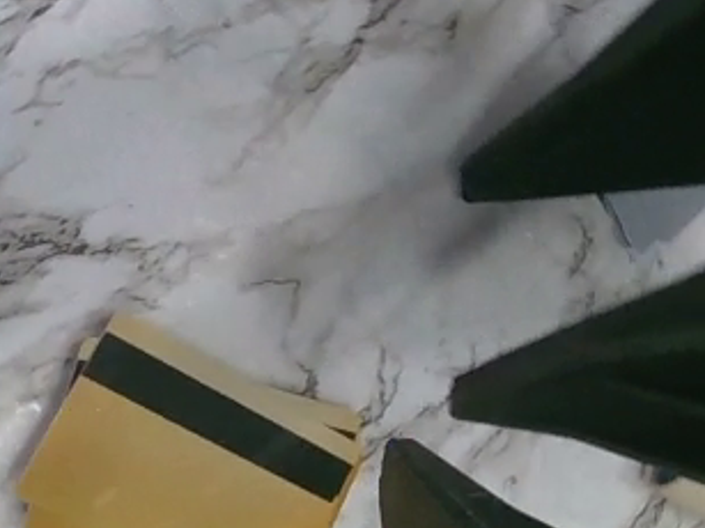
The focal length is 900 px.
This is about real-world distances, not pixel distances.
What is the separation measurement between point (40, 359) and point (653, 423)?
14.3cm

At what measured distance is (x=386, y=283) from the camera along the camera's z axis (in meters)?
0.264

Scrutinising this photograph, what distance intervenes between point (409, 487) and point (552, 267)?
17.5 centimetres

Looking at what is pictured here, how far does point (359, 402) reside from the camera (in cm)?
26.6

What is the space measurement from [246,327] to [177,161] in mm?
48

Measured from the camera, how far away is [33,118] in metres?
0.208

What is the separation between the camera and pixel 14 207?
0.684 ft

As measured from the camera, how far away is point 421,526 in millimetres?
123

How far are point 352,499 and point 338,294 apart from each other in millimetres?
63

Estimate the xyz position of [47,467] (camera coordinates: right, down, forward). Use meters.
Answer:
(-0.076, 0.051, 0.213)

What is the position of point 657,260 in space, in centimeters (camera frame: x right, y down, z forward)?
(9.9, 0.0, 31.6)

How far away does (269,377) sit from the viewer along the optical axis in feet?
0.818

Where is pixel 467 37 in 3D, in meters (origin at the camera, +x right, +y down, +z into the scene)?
(0.031, -0.063, 0.267)

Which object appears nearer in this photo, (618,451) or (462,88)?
(618,451)

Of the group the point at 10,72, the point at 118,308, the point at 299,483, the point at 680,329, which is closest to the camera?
the point at 680,329

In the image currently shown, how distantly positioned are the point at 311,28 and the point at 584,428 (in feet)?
0.397

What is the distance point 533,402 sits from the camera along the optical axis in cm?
20.5

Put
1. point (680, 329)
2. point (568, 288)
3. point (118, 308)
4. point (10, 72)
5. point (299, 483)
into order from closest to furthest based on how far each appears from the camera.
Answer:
point (680, 329), point (10, 72), point (118, 308), point (299, 483), point (568, 288)

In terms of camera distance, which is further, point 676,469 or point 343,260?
point 343,260

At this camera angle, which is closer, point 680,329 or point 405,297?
point 680,329

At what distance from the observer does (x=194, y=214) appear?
232 millimetres

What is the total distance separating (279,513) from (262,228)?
0.080 meters

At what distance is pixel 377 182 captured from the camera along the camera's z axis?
0.258 metres
